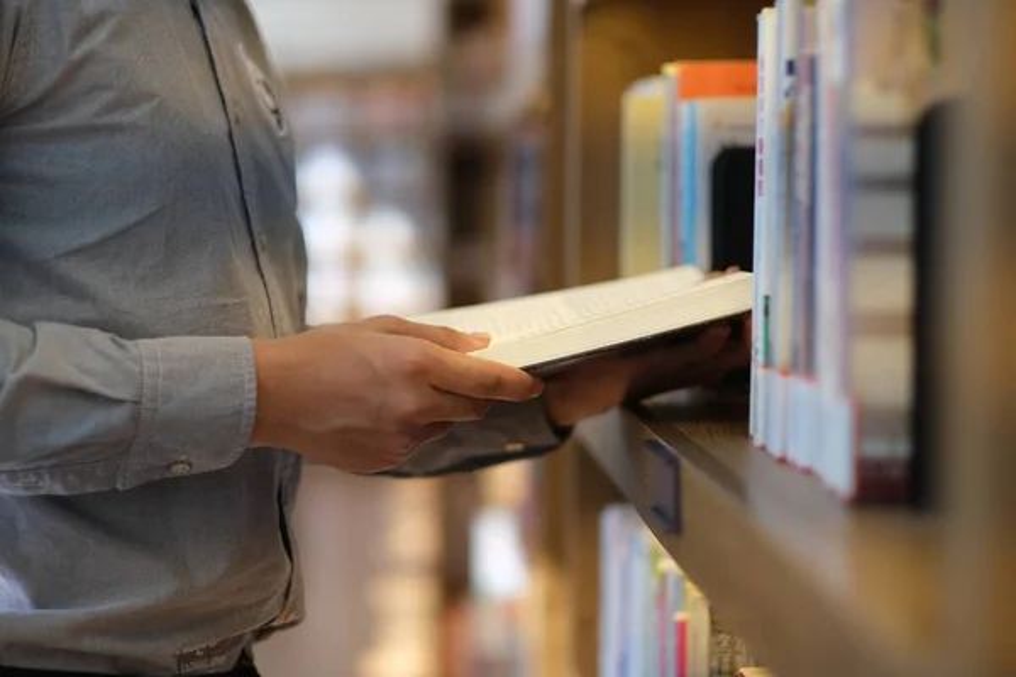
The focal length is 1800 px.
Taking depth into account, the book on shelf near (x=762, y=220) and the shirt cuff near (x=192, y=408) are 369 mm apart.
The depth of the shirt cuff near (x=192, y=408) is 1119 mm.
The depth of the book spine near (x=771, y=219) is 1020 mm.
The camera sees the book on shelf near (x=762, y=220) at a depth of 1040 mm.
